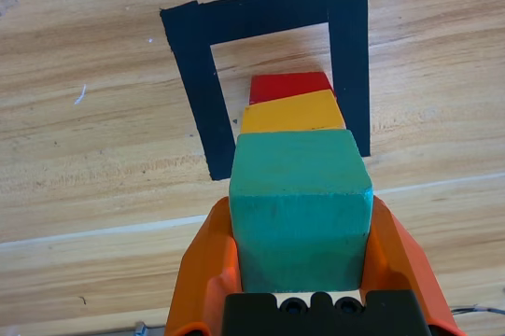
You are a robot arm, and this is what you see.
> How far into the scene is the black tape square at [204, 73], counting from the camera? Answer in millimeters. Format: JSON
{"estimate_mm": 200}
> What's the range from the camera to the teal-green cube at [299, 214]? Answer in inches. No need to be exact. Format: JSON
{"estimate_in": 4}
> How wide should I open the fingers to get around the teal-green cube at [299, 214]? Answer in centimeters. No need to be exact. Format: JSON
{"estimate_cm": 4}
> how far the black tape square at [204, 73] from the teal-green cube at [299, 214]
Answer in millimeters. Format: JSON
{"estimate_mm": 125}
